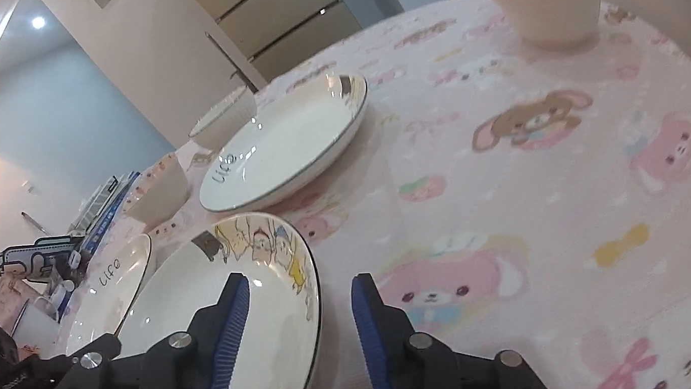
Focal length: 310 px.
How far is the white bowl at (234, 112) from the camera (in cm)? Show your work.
Physical size ~ 10.6 cm
Opposite edges: (198, 144), (252, 93)
Size in pixels = sqrt((252 - 198)**2 + (144 - 93)**2) = 74 px
Distance from the camera = focal length * physical size / size in pixels = 310 * 10.6 / 74 = 44.4 cm
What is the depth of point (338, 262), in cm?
18.2
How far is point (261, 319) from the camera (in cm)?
18.0
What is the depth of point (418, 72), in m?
0.29
